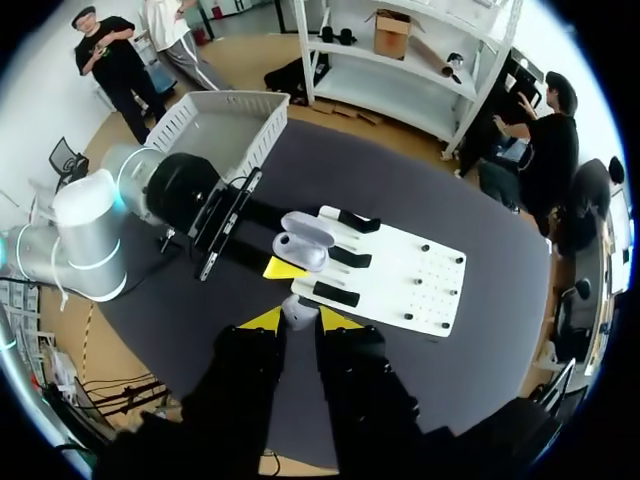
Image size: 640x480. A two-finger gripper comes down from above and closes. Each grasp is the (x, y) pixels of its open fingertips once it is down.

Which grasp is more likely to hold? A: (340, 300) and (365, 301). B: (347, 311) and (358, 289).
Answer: B

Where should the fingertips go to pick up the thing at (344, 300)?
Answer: [[339, 310], [350, 285]]

